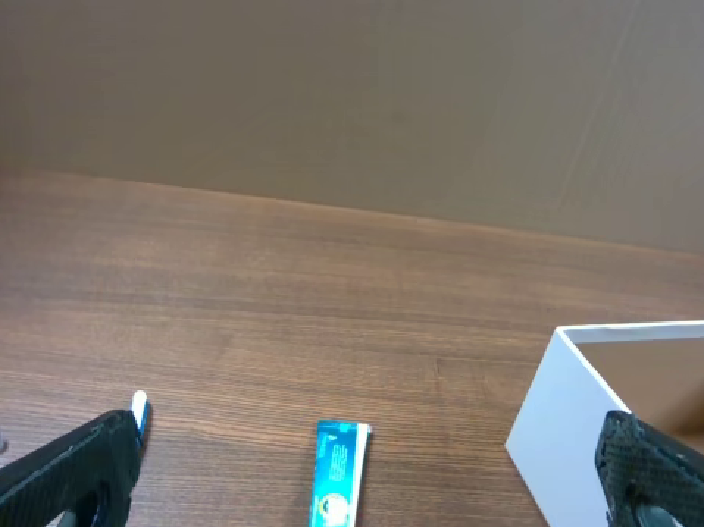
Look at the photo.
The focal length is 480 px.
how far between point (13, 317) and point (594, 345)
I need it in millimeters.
404 mm
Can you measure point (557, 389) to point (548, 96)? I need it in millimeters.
404 mm
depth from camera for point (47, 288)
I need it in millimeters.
399 mm
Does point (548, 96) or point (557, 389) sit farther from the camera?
point (548, 96)
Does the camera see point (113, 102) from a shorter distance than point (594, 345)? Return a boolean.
false
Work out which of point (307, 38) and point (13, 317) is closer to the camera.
point (13, 317)
